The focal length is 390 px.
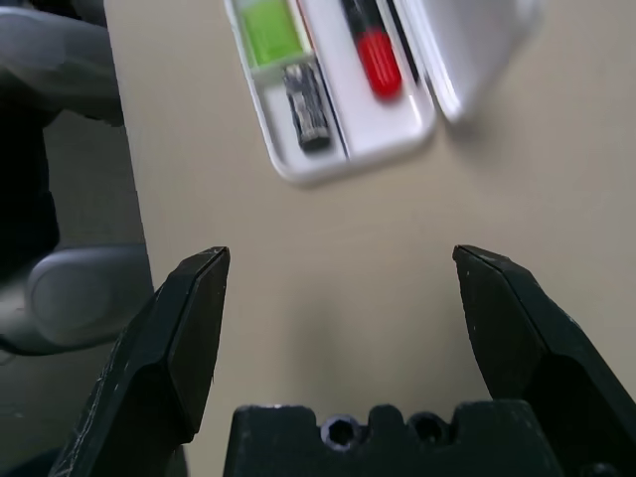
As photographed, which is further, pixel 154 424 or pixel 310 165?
pixel 310 165

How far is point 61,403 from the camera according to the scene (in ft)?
3.063

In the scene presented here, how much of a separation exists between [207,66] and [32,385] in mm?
1054

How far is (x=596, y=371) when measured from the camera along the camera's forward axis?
70 millimetres

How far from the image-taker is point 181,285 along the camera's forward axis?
93 millimetres

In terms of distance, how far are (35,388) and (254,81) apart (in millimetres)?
1069

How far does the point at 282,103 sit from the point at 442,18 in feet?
0.279

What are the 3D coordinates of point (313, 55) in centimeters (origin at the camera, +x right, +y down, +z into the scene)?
(0.1, -9.5, 20.5)

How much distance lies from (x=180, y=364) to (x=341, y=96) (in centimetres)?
16.1

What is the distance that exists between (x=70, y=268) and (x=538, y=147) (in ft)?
1.174

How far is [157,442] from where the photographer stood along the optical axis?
0.258 feet

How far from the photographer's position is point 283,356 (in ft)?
0.630

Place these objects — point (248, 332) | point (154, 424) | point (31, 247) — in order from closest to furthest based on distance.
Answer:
point (154, 424), point (248, 332), point (31, 247)

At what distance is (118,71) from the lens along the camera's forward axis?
8.76 inches

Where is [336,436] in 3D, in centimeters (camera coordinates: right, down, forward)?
(0.4, 3.2, 6.2)

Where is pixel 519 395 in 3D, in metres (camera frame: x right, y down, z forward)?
(0.044, 0.034, 0.082)

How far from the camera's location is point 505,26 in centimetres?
12.7

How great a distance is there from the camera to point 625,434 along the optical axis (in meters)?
0.062

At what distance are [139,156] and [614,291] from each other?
25.0 cm

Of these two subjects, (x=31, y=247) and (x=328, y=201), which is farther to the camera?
(x=31, y=247)

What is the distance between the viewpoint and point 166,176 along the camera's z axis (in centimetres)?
21.0

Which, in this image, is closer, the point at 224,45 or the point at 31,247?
the point at 224,45

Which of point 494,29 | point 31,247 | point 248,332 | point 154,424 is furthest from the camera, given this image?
point 31,247
